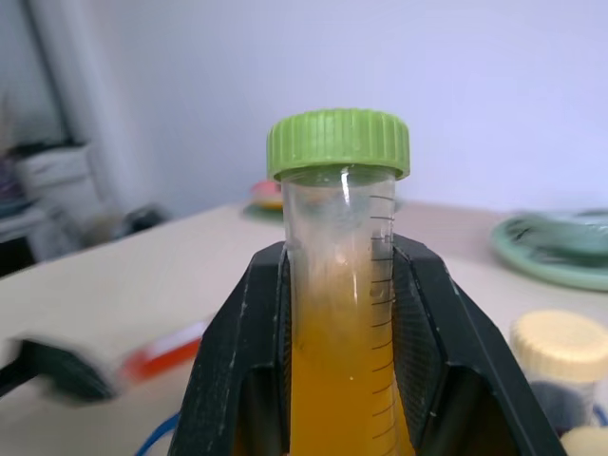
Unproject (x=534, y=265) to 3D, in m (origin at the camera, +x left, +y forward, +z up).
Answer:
(-0.244, 0.397, -0.043)

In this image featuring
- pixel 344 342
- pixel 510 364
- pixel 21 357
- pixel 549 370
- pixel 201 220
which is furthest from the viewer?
pixel 201 220

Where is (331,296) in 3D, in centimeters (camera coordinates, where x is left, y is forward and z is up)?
(-0.6, 8.1, -1.5)

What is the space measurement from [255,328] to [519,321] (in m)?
0.14

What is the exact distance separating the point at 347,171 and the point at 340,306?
29 mm

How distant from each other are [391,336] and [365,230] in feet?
0.09

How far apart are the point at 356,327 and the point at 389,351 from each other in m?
0.01

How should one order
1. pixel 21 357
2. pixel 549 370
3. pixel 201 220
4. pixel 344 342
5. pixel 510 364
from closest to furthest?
pixel 510 364 < pixel 344 342 < pixel 549 370 < pixel 21 357 < pixel 201 220

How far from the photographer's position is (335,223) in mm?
80

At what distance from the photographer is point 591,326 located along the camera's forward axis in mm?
149

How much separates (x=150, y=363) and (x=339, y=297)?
10.99 inches

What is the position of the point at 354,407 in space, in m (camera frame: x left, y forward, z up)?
(-0.012, 0.085, -0.041)

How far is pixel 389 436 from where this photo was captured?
9.0 centimetres

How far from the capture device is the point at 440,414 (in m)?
0.06

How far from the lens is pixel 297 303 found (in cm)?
8.6

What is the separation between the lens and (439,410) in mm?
63

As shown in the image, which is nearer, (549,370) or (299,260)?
(299,260)

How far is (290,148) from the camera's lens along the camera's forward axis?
0.257ft

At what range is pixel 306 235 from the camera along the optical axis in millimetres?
83

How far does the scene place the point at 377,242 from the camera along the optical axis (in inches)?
3.23

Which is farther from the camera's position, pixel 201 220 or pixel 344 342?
pixel 201 220
